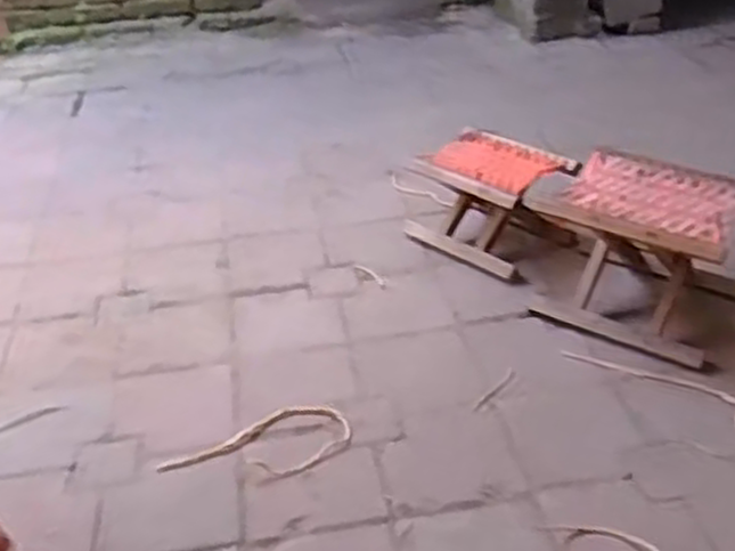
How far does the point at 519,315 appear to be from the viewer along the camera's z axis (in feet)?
5.349

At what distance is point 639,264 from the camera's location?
161.4 cm

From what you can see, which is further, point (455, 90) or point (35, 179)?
point (455, 90)

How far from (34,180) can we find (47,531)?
1.215 metres

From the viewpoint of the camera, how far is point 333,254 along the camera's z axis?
1.853m

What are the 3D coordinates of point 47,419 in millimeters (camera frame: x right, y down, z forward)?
(-528, 237, 1441)

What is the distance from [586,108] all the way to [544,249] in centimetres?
83.6

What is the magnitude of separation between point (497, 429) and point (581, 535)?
0.214 meters

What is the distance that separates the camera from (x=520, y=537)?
3.933ft

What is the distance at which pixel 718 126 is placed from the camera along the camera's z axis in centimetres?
240.0

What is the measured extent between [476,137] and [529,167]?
0.167m

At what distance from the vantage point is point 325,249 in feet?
6.134

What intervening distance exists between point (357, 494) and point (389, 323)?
1.403 feet

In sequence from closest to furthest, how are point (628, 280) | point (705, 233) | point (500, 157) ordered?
1. point (705, 233)
2. point (628, 280)
3. point (500, 157)

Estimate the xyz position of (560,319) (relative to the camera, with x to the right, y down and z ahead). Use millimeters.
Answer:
(357, 82, 1605)

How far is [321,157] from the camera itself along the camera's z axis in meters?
2.238

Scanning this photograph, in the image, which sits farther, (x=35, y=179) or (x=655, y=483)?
(x=35, y=179)

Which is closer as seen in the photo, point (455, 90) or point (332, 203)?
point (332, 203)

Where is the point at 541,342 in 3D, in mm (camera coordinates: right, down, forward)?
(311, 120, 1548)

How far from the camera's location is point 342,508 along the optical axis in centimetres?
124.1

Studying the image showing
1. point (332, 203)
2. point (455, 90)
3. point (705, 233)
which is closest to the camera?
point (705, 233)

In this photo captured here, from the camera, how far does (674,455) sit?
1.327m

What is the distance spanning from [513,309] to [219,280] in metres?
0.597
